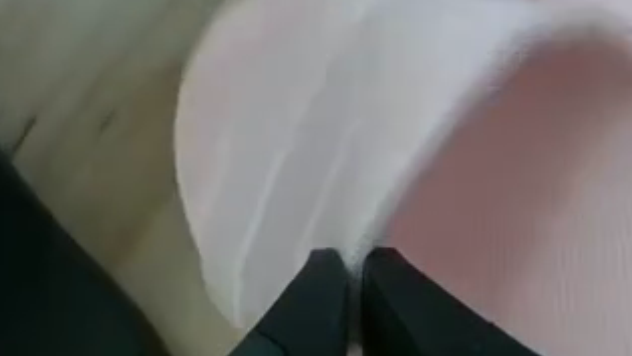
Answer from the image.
Prompt: Is distance camera to pixel (608, 344) smaller than 3 inches?
Response: no

Prompt: Judging by depth only, is pixel (514, 302) nearer to the viewer than pixel (365, 135)?
Response: no

Prompt: Need the farther of pixel (23, 248) and pixel (256, 192) from the camera.
Response: Probably pixel (23, 248).

Prompt: What depth would a depth sensor at the camera report for pixel (516, 173)?
Response: The camera is 5.6 inches from pixel (516, 173).

Prompt: depth of pixel (387, 330)
Response: 3.2 inches or so.

